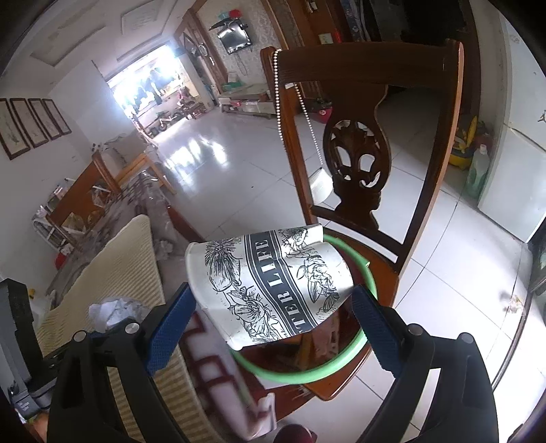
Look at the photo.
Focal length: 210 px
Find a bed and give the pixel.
I can't tell, because I don't see any bed.
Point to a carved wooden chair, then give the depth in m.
(358,160), 0.43 meters
